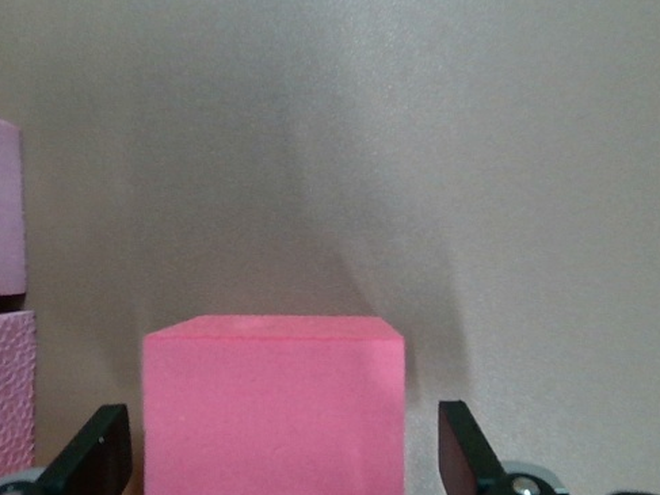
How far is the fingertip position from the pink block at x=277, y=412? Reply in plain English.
48 mm away.

